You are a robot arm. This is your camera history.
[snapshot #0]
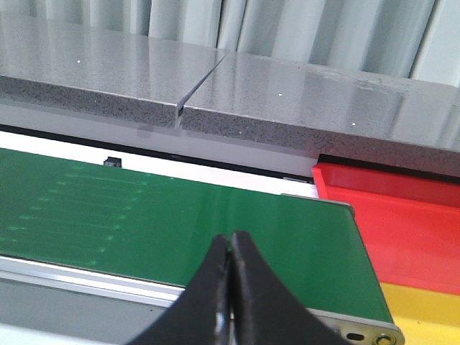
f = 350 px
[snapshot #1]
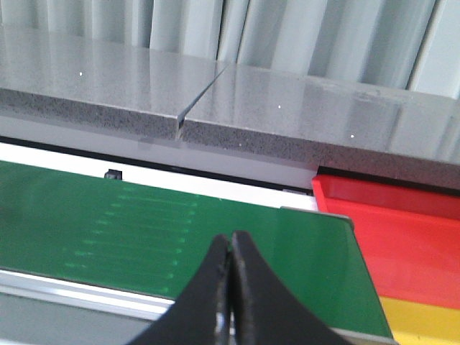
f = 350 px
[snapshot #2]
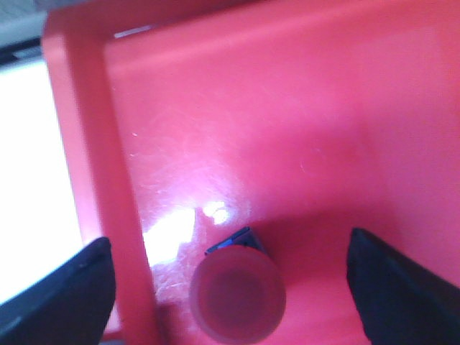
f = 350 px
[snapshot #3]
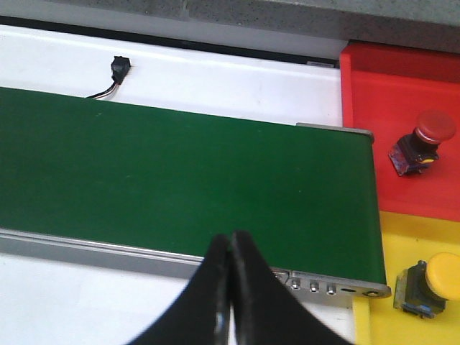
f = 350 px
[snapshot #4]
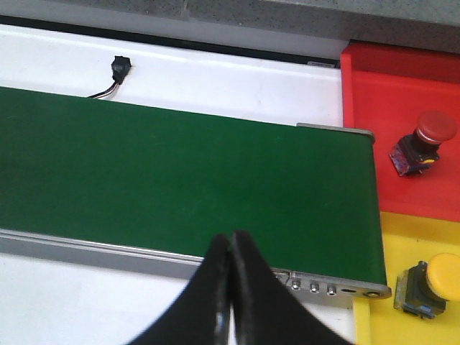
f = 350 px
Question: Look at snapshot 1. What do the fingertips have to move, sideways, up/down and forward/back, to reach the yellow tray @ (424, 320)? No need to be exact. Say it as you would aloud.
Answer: One hundred seventy-six millimetres to the right; one hundred seventy-five millimetres down; one hundred fifty-two millimetres forward.

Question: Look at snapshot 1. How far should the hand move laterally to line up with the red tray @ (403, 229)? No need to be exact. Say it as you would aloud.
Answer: Two hundred forty-two millimetres to the right.

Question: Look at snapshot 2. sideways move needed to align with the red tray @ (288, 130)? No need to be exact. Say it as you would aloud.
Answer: Thirty-five millimetres to the right.

